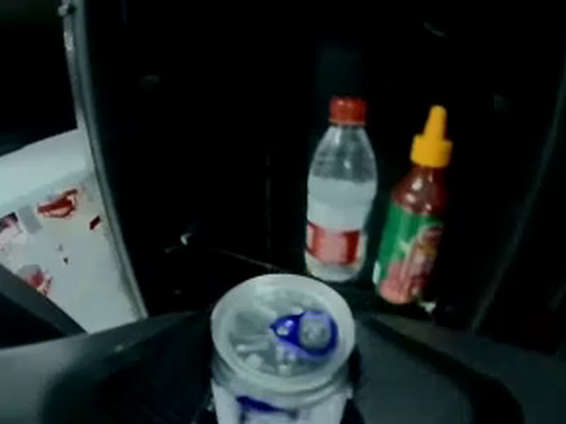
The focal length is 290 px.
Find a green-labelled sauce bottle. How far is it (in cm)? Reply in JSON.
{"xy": [413, 214], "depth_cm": 22.5}
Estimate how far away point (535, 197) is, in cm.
11.8
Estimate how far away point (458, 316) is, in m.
0.187
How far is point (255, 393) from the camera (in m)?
0.085
